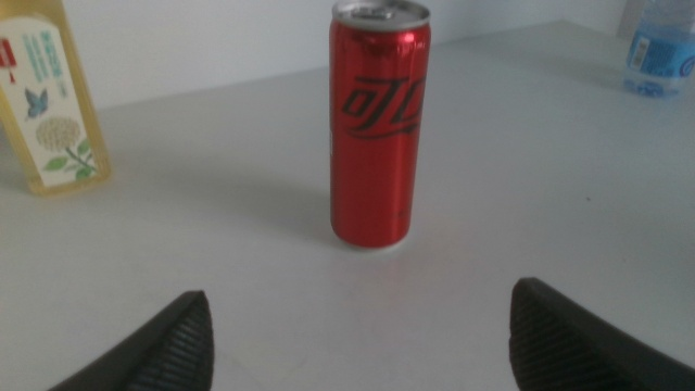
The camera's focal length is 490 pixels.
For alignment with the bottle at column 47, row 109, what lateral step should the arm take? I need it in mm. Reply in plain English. About 219 millimeters to the left, I think.
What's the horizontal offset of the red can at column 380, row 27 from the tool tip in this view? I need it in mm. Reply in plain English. 12 millimeters to the right or so.
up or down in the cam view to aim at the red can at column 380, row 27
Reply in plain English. Go up to aim at the red can at column 380, row 27.
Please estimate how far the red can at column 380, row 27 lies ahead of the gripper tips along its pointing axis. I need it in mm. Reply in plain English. Close to 157 millimeters.
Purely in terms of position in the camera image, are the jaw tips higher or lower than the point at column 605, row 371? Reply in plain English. The jaw tips are higher in the camera image.
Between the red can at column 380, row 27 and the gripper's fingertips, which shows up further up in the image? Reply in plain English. The red can at column 380, row 27 is further up in the image.
